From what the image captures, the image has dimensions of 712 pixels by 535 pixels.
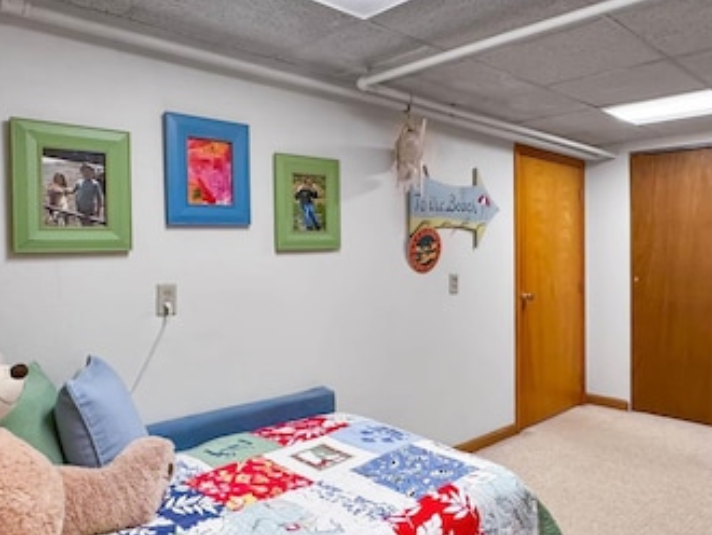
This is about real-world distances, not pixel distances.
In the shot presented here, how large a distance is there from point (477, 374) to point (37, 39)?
9.82 feet

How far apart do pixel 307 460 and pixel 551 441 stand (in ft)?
7.84

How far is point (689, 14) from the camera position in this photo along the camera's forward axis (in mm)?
1975

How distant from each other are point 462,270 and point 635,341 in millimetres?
1887

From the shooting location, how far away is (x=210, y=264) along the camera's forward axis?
8.00ft

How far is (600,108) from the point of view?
3.36 meters

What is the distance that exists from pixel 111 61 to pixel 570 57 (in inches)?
77.3

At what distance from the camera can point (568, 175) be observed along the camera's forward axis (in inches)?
176

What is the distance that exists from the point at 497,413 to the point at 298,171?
2.25 metres

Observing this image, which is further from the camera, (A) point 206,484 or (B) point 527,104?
(B) point 527,104

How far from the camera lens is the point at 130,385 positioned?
222cm

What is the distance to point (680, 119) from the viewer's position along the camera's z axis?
3617 mm

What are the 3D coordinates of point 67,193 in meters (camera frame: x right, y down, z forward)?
(-1.03, -0.27, 2.06)

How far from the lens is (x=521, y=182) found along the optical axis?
13.0 ft

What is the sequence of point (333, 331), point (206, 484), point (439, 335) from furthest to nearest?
1. point (439, 335)
2. point (333, 331)
3. point (206, 484)

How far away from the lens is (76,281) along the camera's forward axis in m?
2.10

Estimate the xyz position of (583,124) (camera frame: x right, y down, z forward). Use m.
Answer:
(1.64, -1.03, 3.79)

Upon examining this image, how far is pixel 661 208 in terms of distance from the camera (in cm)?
418

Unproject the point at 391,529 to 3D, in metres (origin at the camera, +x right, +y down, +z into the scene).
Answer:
(0.11, 0.74, 1.56)

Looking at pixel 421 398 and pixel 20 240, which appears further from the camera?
pixel 421 398

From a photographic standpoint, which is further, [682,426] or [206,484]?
[682,426]

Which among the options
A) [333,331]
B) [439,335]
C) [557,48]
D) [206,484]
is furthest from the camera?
[439,335]

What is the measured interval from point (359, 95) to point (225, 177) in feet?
2.87
